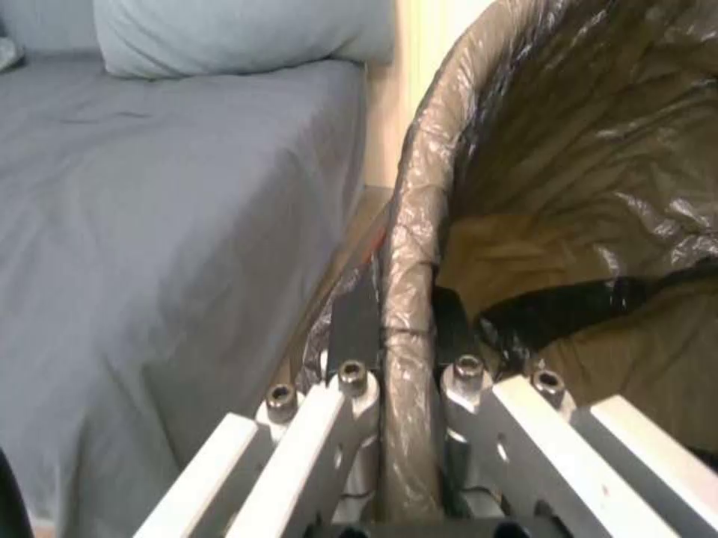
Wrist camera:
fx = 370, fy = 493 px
> In terms of distance to the camera, which is greater: the surface at column 619, row 499 or the surface at column 265, row 285?
the surface at column 265, row 285
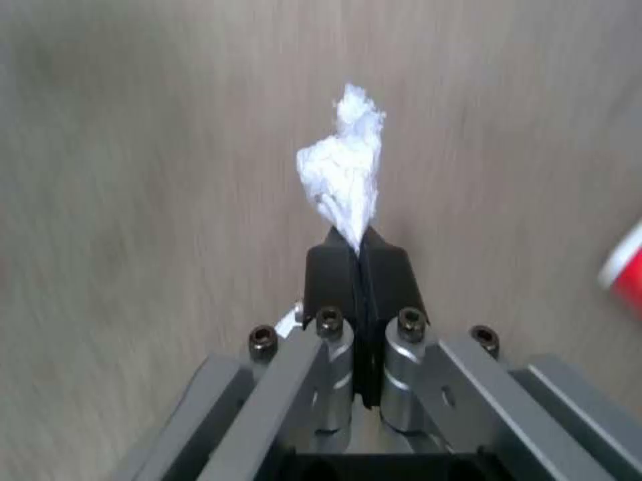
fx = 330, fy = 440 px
> In terms of distance to the camera, which is greater: the surface at column 159, row 83 or the surface at column 310, row 369?
the surface at column 159, row 83
